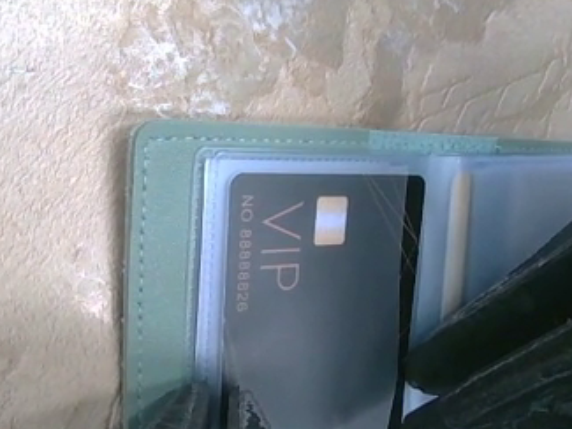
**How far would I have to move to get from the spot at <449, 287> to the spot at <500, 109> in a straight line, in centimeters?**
Around 5.3 cm.

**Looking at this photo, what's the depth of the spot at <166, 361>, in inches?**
Around 5.5 in.

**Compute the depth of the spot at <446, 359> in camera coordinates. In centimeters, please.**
Around 16.8 cm.

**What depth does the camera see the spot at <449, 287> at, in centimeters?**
Around 17.8 cm.

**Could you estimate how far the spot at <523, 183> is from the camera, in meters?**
Around 0.188 m.

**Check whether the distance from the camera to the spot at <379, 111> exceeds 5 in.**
Yes.

